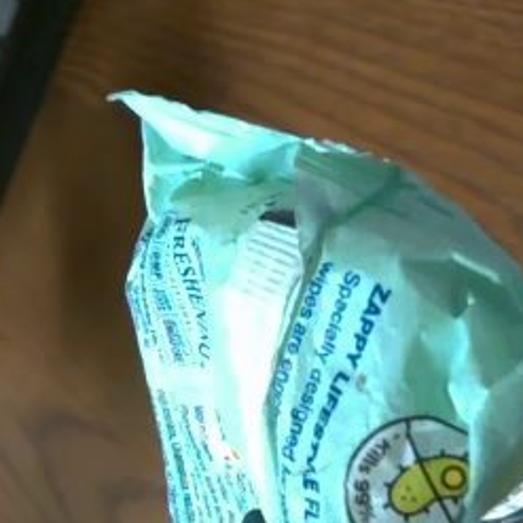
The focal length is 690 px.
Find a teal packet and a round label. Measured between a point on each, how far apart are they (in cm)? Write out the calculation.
Teal packet: pixel (373, 377), depth: about 6.4 cm
Round label: pixel (407, 481), depth: about 6.4 cm
Gap in the image plane: about 1.0 cm
Depth gap = 6.4 - 6.4 = 0.0 cm
Total distance = sqrt(gap in the image plane^2 + depth gap^2) = sqrt(1.0^2 + 0.0^2) = 1.0 cm
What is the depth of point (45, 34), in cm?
49.1
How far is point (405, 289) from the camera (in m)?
0.06
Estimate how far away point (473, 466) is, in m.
0.06
